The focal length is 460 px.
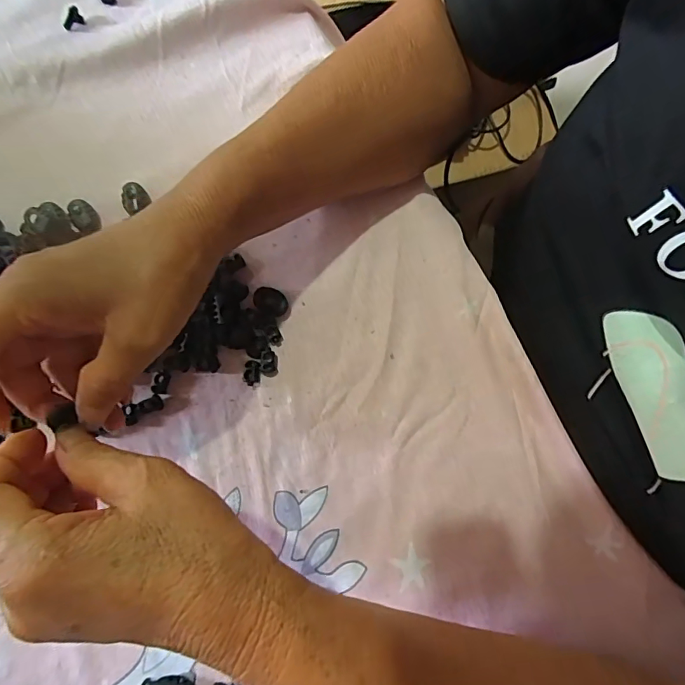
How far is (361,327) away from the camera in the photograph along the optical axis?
298 millimetres

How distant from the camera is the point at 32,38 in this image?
349 millimetres

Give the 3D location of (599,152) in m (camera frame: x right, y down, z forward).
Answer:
(0.125, -0.092, 0.222)

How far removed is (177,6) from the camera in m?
0.340

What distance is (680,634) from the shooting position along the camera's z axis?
0.252m

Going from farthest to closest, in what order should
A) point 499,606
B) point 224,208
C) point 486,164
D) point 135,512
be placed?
1. point 486,164
2. point 499,606
3. point 224,208
4. point 135,512

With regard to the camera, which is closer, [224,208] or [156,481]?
[156,481]

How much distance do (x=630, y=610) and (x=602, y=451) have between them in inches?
3.60

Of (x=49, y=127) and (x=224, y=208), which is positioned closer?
(x=224, y=208)

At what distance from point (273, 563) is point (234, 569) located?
1.8cm

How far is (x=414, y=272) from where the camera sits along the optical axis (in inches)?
11.91

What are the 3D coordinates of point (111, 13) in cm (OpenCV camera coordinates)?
(-17.8, -25.4, 35.2)

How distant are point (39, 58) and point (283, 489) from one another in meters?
0.365

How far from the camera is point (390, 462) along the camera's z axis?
11.02 inches

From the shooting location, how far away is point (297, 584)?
0.188m

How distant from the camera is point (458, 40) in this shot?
269 millimetres

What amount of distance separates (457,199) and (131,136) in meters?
0.389

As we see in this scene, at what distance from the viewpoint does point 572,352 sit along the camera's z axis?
25.6 centimetres

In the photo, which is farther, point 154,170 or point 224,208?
point 154,170

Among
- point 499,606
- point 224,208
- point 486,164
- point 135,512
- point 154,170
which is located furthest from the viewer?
point 486,164

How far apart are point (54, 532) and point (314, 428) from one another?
149 millimetres

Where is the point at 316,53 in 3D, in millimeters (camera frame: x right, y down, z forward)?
(-19, -214, 336)

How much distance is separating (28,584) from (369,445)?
0.178 m
